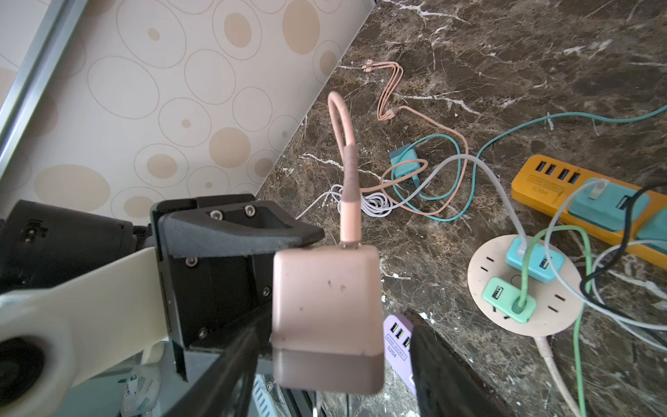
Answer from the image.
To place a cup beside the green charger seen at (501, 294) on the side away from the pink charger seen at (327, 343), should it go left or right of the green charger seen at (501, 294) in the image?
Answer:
Right
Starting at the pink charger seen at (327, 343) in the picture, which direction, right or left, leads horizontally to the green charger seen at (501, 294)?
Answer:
Right
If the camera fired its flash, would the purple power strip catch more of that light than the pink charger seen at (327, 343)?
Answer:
No
